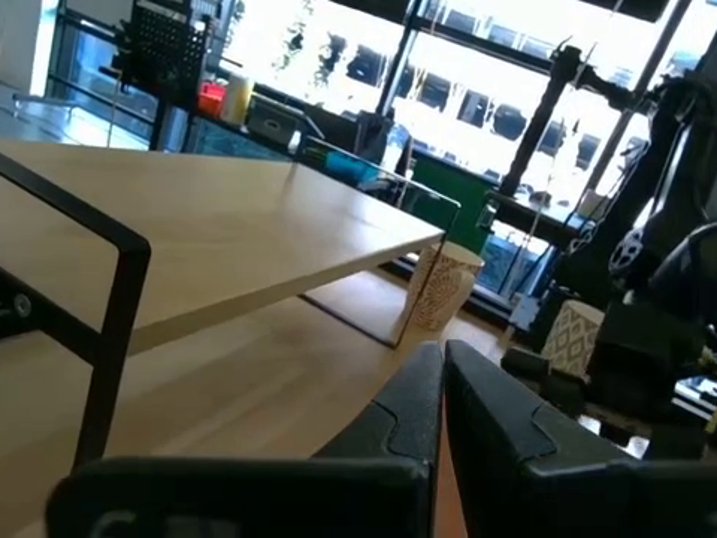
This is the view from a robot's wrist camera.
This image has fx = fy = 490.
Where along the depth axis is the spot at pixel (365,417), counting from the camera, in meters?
0.069 m
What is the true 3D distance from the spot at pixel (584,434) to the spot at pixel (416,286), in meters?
0.571 m
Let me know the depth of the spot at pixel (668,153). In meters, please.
0.551 m
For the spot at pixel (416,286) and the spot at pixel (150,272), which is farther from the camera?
The spot at pixel (416,286)
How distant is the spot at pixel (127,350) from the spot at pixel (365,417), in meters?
0.125 m
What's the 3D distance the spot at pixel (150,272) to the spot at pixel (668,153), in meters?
0.590 m
